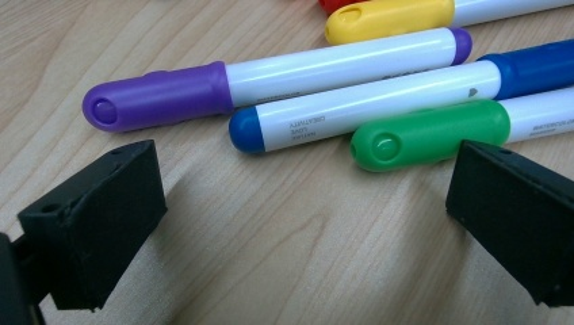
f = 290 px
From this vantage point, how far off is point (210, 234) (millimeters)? 92
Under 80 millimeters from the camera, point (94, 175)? Yes
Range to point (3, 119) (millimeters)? 106
